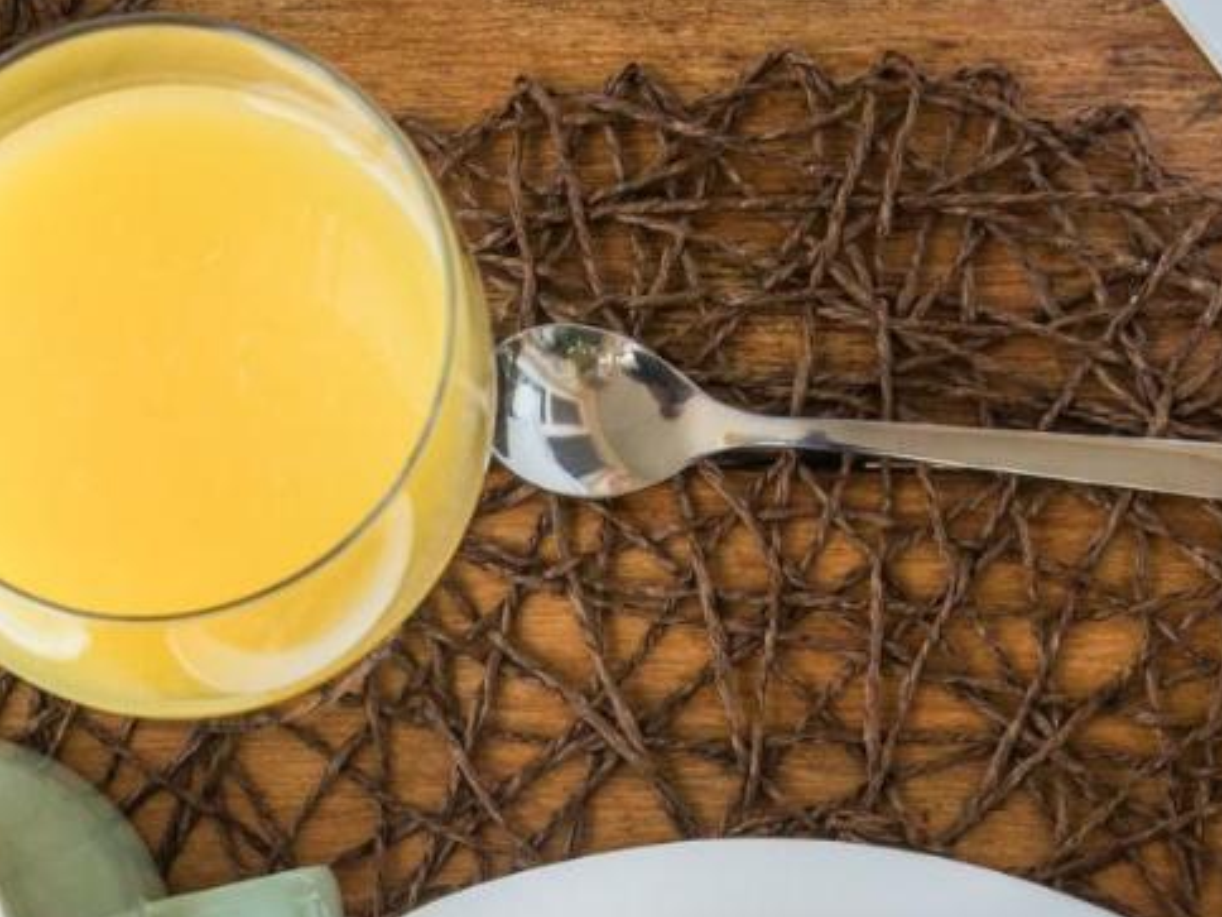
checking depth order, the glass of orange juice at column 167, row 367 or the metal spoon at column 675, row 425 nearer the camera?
glass of orange juice

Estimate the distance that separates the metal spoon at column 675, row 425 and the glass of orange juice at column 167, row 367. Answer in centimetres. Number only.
12.1

